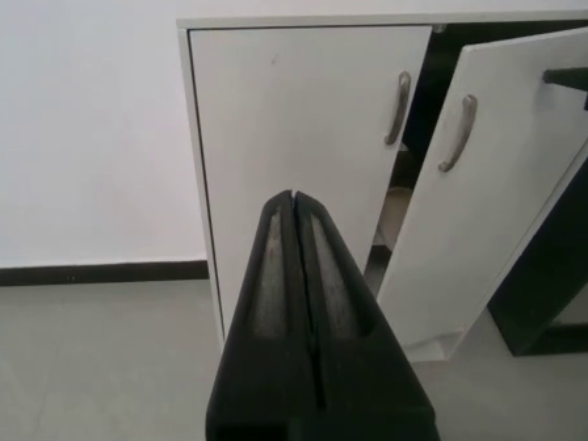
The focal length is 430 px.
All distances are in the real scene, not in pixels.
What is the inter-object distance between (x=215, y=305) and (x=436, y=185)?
1.493 feet

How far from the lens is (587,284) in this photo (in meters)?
0.93

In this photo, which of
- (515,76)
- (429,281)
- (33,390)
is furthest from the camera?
(33,390)

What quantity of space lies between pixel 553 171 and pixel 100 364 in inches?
41.63

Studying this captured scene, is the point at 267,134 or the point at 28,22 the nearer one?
the point at 267,134

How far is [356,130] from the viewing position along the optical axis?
1.935 ft

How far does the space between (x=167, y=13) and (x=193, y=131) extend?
32.0 centimetres

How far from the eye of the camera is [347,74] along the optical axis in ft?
1.73

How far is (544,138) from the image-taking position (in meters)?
0.62

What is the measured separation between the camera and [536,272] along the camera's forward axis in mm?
1056

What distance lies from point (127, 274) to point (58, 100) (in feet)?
1.79

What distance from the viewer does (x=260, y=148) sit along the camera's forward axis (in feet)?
1.92

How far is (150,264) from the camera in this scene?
1.18m

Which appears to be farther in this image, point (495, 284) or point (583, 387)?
point (583, 387)

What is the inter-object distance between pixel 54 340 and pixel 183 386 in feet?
1.22

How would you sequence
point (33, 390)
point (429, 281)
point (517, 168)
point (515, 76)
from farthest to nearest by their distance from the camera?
1. point (33, 390)
2. point (429, 281)
3. point (517, 168)
4. point (515, 76)

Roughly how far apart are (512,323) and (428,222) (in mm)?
636

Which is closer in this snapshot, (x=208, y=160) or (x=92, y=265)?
(x=208, y=160)

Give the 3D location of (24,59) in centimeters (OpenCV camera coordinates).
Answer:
(-49.9, -29.8, 76.0)

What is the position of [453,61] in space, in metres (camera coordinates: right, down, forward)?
(0.194, -0.195, 0.547)

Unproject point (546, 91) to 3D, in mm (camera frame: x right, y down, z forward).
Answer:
(312, -160, 563)

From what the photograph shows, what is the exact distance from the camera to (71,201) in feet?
3.28

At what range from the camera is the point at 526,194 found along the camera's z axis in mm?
710
